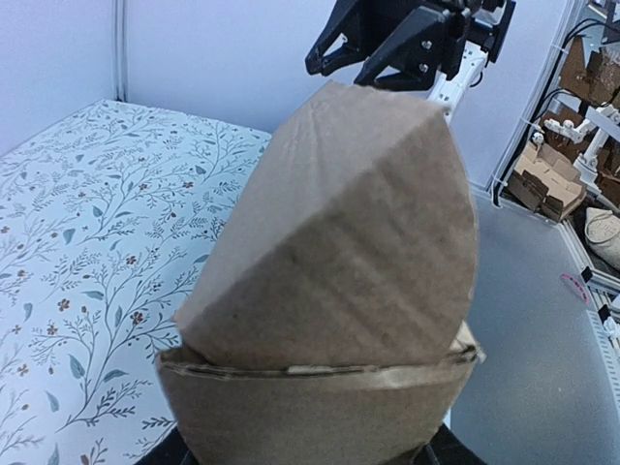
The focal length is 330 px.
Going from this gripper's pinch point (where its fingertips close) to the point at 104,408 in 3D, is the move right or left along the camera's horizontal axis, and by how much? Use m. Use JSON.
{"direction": "left", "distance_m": 0.189}

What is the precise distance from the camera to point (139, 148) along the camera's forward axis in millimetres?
574

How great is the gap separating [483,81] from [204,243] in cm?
62.4

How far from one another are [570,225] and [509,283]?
46.2 centimetres

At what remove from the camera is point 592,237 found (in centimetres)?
120.3

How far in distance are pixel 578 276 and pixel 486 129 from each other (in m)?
0.383

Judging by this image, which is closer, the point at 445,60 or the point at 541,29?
the point at 445,60

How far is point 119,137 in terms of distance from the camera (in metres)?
0.598

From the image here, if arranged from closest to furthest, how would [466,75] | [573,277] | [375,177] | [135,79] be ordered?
[375,177], [466,75], [573,277], [135,79]

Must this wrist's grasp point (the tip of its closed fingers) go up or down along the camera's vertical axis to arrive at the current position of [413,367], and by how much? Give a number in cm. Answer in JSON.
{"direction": "up", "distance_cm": 3.0}

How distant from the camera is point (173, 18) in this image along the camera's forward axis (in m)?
0.652

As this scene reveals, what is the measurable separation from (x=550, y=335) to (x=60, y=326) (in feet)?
2.183

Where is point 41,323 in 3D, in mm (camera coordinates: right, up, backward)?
(-298, -107, -276)

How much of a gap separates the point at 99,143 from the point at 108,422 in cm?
54.3

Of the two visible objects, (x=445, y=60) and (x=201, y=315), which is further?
(x=445, y=60)

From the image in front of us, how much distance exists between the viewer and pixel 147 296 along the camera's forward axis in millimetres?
342

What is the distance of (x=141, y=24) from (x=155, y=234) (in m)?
0.637

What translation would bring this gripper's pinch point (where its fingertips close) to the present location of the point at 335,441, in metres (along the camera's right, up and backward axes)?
(0.005, 0.013, 0.041)

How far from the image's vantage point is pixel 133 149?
0.569 m

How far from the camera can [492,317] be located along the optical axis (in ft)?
1.355

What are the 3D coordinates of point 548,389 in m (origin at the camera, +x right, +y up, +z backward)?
(0.325, -0.219, -0.325)

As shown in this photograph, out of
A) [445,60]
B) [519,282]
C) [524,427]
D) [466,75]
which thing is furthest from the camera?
[519,282]

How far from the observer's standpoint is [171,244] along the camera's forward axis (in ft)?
1.348

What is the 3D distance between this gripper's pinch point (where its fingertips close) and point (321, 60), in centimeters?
20.7

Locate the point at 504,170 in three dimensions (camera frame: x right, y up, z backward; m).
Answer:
(0.460, 0.133, -0.671)

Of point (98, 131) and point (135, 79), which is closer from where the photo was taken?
point (98, 131)

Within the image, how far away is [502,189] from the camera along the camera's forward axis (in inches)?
28.94
